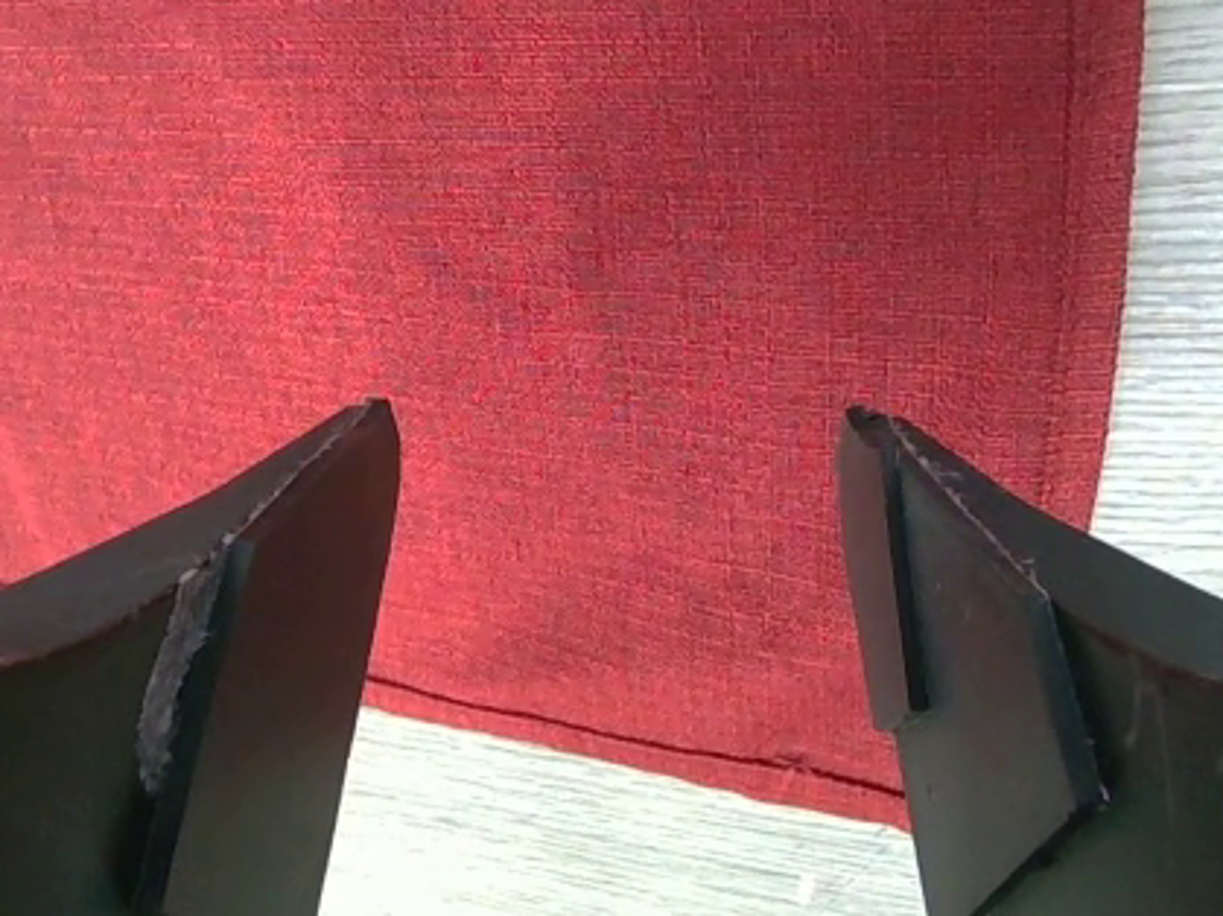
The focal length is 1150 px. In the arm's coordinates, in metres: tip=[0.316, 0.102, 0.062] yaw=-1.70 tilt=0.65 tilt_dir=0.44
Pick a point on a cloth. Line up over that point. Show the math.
Cloth: at (573, 33)
Where the gripper would land: (735, 327)
Gap right in the picture ≈ -0.028 m
Gap up in the picture ≈ 0.047 m
Picture right, in the arm's axes = (cos(yaw), sin(yaw)) = (cos(-1.70), sin(-1.70)) = (-0.129, -0.992)
Picture up, in the arm's axes = (-sin(yaw), cos(yaw)) = (0.992, -0.129)
Move = gap right × picture right + gap up × picture up = -0.028 × (-0.129, -0.992) + 0.047 × (0.992, -0.129) = (0.050, 0.022) m
Goal = tip + move = (0.316, 0.102) + (0.050, 0.022) = (0.366, 0.124) m
Distance to move = √(0.050² + 0.022²) = 0.055 m
Already lined up (within 0.02 m)? 0.055 ≥ 0.02, so no
